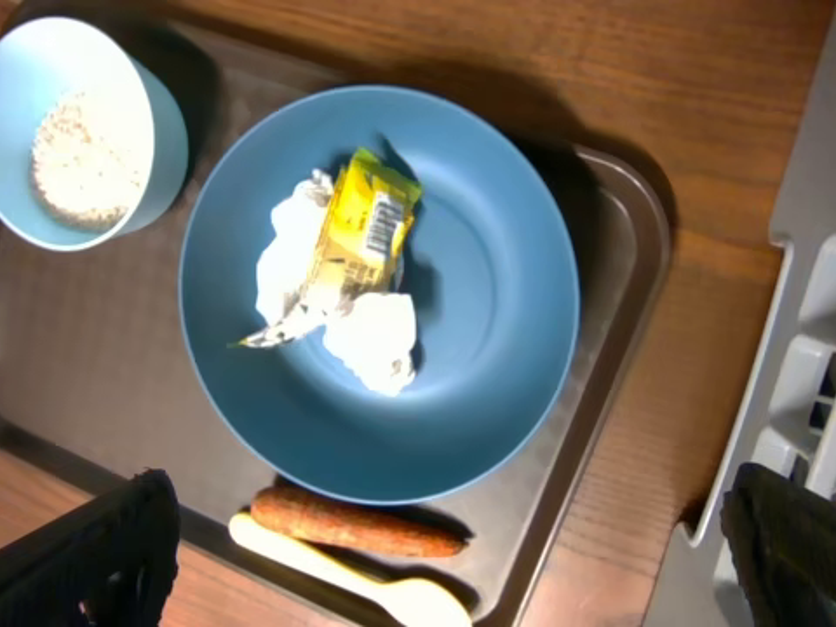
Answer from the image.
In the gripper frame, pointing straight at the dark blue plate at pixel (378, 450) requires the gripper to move down.
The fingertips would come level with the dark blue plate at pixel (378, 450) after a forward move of 18 cm.
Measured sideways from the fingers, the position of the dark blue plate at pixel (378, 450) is 4 cm left.
